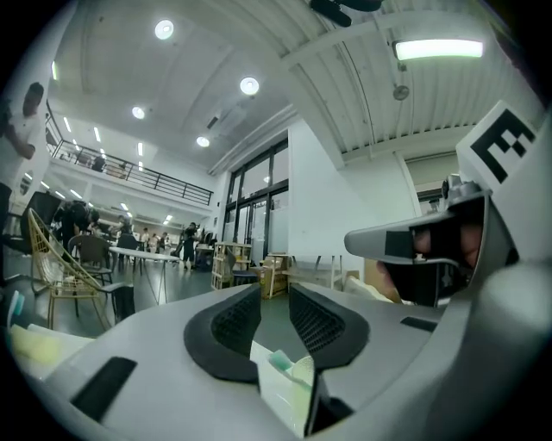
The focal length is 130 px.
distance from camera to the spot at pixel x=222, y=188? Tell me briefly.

Approximately 5.07 m.

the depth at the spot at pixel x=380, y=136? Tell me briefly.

1.60 m from the camera.

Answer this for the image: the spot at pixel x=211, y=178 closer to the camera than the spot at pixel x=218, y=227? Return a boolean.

False

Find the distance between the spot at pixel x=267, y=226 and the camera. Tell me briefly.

The depth is 3.55 m.

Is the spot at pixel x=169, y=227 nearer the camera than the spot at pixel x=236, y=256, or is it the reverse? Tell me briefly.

The spot at pixel x=236, y=256 is closest.

